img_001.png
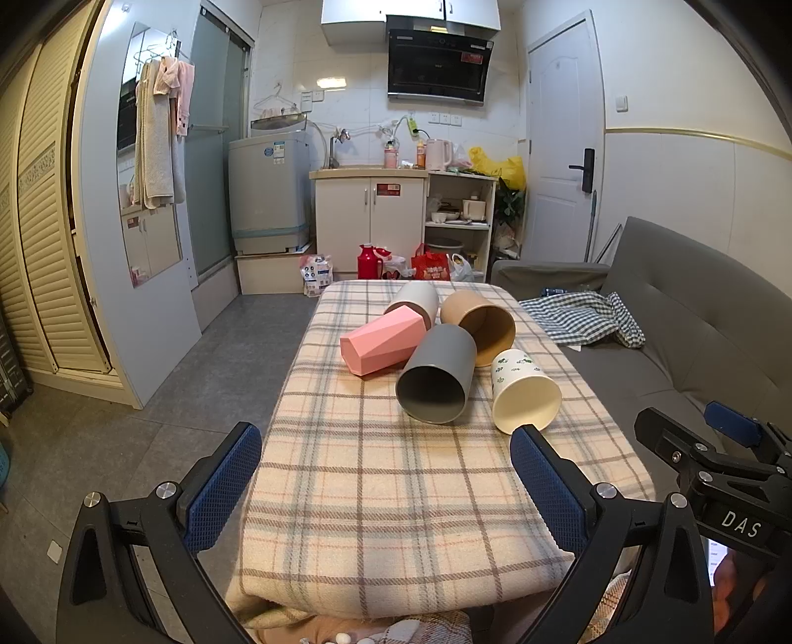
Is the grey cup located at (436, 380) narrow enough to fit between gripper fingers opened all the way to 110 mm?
yes
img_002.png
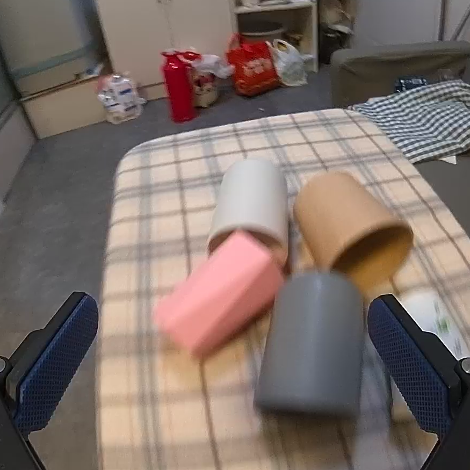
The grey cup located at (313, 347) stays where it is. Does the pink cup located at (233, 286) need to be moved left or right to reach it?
right
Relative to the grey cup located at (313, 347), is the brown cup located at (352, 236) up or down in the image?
up
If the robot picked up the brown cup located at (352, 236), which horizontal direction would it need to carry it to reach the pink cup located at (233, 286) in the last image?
left
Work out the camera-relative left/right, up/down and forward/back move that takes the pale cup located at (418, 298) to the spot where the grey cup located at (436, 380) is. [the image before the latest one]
12 mm right, 102 mm down and 73 mm back
